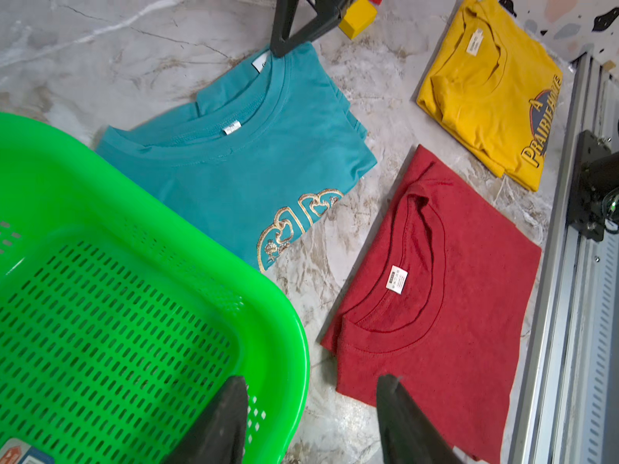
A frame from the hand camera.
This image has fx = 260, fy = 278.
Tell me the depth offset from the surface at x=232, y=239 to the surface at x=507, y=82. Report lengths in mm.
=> 163
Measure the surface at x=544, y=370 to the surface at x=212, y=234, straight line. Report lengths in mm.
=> 443
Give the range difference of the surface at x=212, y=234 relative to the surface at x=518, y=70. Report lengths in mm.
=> -177
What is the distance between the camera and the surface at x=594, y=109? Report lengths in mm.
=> 497
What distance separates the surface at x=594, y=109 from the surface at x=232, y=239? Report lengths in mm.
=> 711
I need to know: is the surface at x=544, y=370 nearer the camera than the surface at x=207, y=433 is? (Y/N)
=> N
